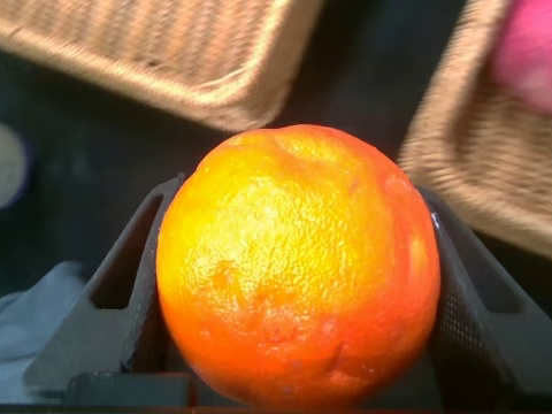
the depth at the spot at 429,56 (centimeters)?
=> about 22.3 centimeters
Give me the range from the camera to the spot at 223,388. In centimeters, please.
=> about 7.6 centimeters
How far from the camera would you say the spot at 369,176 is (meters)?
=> about 0.081 meters
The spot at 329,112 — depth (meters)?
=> about 0.232 meters
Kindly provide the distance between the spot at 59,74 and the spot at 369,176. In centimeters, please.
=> about 27.6 centimeters
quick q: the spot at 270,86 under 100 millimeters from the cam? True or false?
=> false
